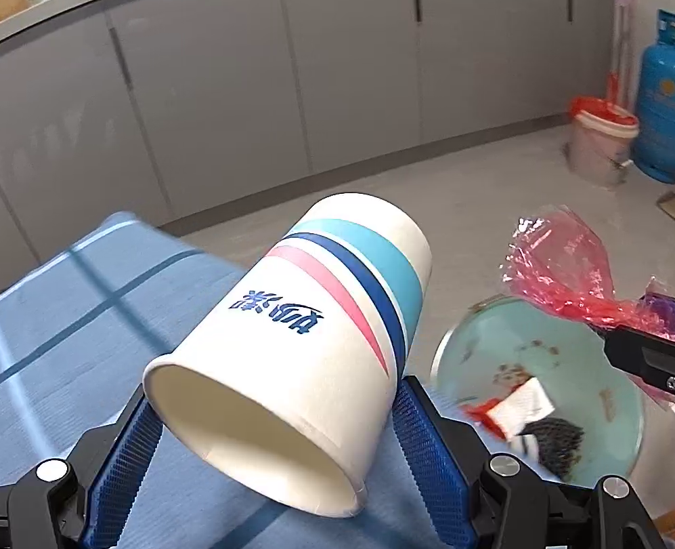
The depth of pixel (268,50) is 95.1cm.
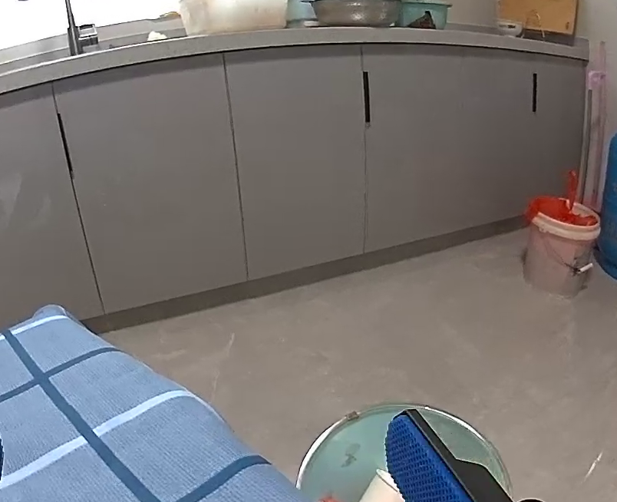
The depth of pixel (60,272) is 112.5cm.
